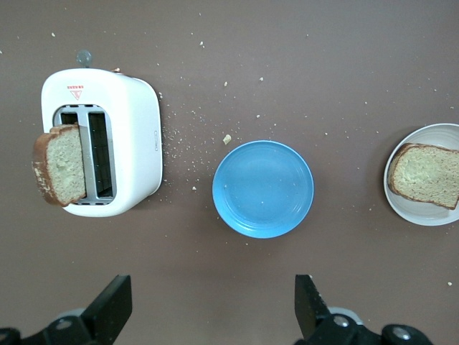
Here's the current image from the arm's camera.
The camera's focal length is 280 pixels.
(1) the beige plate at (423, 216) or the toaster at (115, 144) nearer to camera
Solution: the toaster
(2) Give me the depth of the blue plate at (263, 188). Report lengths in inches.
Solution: 22.2 in
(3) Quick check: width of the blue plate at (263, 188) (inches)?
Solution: 7.9 in
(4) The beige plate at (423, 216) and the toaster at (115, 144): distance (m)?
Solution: 0.590 m
